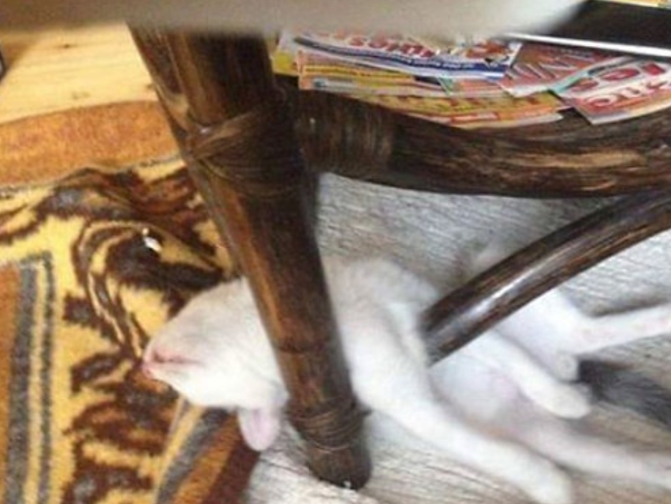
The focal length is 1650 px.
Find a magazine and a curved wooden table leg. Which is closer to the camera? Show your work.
Magazine: pixel (415, 55), depth ≈ 133.1 cm
Curved wooden table leg: pixel (264, 222), depth ≈ 108.0 cm
Depths: 108.0 < 133.1
Answer: curved wooden table leg
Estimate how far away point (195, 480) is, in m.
1.262
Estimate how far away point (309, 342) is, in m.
1.162
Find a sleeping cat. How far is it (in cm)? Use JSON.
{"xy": [459, 394], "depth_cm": 137.7}
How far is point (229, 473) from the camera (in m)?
1.270
